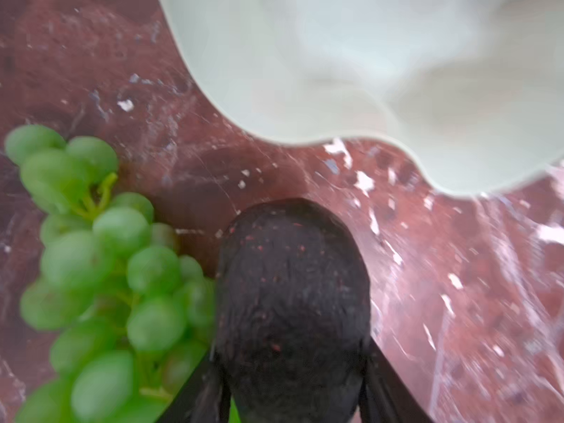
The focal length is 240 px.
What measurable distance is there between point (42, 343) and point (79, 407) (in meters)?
0.08

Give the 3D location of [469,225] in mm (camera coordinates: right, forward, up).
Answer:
(114, 137, -8)

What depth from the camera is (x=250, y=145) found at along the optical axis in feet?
0.41

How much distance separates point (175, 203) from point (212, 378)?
3.27 inches

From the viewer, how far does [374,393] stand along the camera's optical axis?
0.199ft

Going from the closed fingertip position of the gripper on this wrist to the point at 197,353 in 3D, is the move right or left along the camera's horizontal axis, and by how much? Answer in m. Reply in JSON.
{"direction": "left", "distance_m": 0.037}

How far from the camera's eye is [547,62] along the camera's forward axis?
0.10 metres

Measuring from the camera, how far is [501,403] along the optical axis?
0.485 feet

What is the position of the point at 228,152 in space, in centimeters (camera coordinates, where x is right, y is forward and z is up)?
(-2.7, 12.5, 2.9)

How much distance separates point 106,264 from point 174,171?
2.04 inches

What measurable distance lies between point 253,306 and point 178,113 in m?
0.10

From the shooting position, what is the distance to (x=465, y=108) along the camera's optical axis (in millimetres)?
93

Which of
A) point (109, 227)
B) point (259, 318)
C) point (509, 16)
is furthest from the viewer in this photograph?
point (509, 16)

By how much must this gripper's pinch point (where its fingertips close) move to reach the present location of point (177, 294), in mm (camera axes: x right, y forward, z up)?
(-46, 2, 20)

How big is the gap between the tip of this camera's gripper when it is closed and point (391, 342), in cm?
8.0

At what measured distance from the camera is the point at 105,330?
9.5 centimetres

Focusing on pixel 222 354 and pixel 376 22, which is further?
pixel 376 22

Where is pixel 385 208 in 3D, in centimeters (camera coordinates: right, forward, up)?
(6.0, 13.3, 0.1)

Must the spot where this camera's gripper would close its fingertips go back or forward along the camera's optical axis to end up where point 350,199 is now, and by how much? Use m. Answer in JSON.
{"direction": "forward", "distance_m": 0.037}

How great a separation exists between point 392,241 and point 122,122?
0.15 metres

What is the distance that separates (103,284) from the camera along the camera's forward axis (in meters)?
0.09

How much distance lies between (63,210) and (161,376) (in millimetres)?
71

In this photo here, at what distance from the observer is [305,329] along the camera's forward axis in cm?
6.6

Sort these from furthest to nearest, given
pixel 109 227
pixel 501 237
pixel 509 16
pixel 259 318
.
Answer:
pixel 501 237, pixel 509 16, pixel 109 227, pixel 259 318

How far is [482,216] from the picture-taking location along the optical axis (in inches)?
5.41

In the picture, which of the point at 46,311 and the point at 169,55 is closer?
the point at 46,311

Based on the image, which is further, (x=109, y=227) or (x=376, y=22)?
(x=376, y=22)
